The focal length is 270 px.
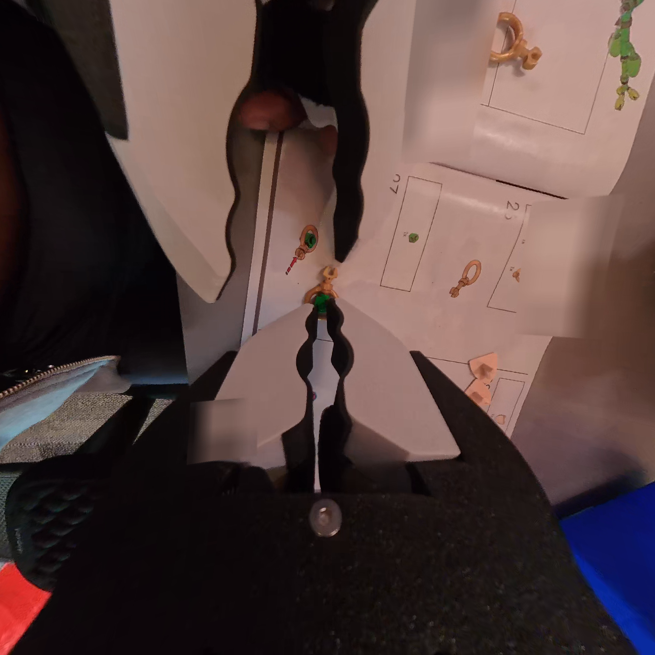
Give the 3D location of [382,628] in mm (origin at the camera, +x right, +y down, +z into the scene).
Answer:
(8, 42, 38)

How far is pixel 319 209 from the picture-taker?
139 millimetres

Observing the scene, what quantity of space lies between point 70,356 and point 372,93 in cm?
29.8

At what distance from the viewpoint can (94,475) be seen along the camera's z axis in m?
0.209

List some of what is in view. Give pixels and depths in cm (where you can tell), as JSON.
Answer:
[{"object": "open instruction booklet", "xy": [443, 319], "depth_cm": 15.7}, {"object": "small green stud", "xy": [321, 303]}]

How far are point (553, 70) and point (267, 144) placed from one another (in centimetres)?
14.2

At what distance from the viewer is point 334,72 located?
8.6 cm

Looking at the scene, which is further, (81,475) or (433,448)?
(81,475)

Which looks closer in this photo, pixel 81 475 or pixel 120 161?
pixel 120 161

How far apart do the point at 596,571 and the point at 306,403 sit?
0.691ft

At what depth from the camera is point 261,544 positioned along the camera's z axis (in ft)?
0.150

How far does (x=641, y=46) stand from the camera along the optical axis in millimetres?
133

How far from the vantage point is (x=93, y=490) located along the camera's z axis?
207mm

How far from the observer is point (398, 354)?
9.4 centimetres

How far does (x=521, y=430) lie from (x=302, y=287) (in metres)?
0.168

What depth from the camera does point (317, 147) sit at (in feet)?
0.433

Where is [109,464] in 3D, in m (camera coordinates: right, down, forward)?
(-0.172, 0.108, 0.217)

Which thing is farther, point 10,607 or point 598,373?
point 10,607
